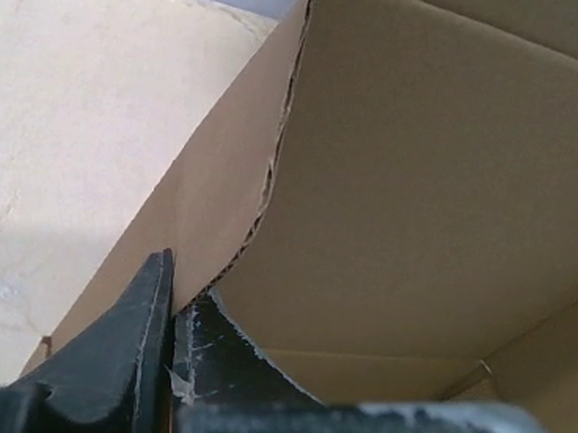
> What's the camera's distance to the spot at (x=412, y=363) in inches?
From the lens, the spot at (x=412, y=363) is about 12.7 inches away.
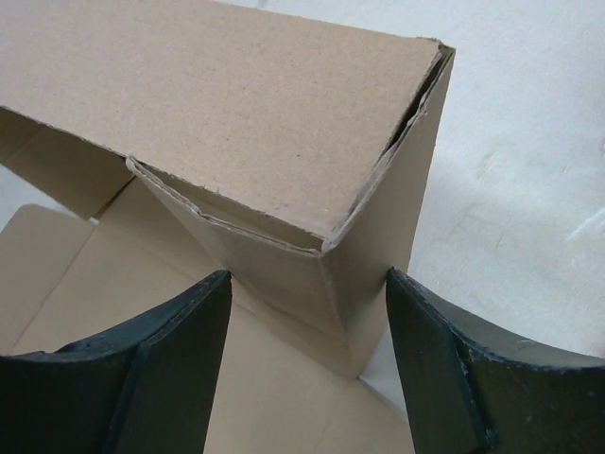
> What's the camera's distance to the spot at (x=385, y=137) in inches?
From the lens, the spot at (x=385, y=137) is about 3.4 inches away.
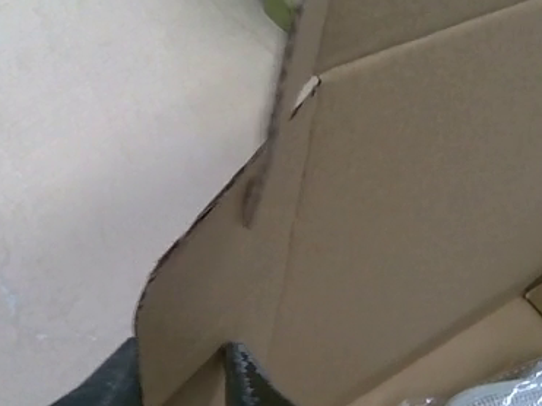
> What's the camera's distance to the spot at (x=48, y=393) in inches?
From the lens, the spot at (x=48, y=393) is about 11.1 inches away.
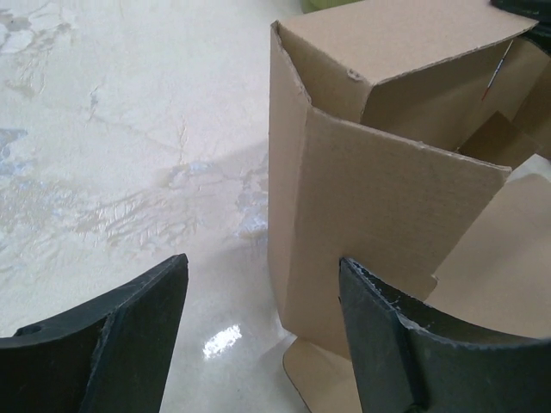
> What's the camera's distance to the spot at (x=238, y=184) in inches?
From the lens, the spot at (x=238, y=184) is about 12.1 inches away.
